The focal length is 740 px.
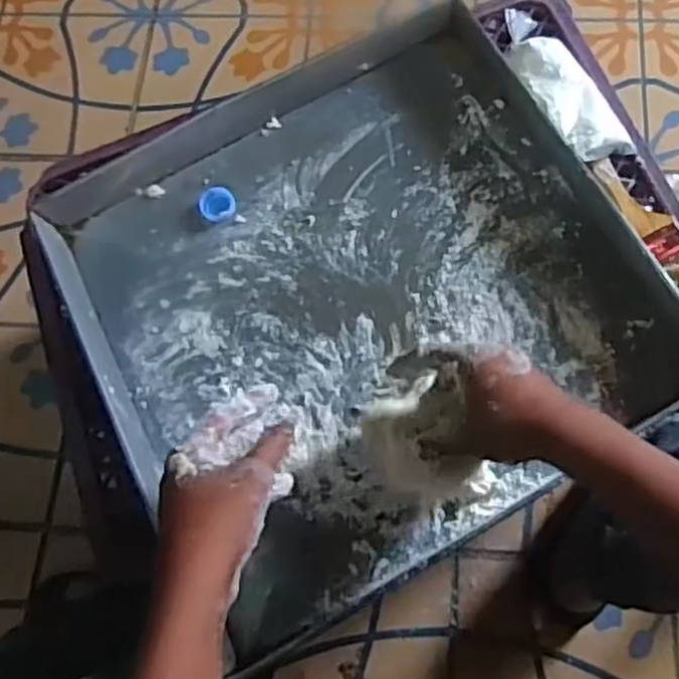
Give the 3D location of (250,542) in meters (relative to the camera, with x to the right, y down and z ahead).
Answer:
(-0.052, 0.123, 0.482)

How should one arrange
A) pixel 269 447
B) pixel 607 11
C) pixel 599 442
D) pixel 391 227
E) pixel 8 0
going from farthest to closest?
1. pixel 8 0
2. pixel 607 11
3. pixel 391 227
4. pixel 269 447
5. pixel 599 442

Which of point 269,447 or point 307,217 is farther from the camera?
point 307,217

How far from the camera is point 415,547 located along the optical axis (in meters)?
0.625

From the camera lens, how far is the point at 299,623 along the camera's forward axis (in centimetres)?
62.1

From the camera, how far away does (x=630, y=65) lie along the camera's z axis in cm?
100.4

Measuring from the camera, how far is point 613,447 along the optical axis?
17.53 inches

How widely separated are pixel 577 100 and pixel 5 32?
94.2 cm

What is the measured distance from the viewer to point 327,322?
69.1 centimetres

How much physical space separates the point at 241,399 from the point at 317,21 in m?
0.780

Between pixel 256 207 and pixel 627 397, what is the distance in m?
0.393

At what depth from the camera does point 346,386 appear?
67.5 centimetres

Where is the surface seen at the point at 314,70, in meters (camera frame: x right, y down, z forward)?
(-0.025, -0.276, 0.737)

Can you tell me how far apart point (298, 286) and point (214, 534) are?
0.291 meters

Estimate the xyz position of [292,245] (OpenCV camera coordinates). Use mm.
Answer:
(-44, -92, 715)

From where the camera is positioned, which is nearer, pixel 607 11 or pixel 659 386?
pixel 659 386

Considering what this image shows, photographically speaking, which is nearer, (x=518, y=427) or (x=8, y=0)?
(x=518, y=427)

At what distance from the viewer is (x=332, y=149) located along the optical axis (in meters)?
0.731

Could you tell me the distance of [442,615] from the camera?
883 millimetres

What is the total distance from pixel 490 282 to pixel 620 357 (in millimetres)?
134

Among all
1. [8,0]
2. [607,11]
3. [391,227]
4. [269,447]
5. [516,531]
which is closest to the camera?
[269,447]

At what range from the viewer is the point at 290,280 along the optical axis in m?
0.706

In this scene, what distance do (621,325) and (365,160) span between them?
0.295m
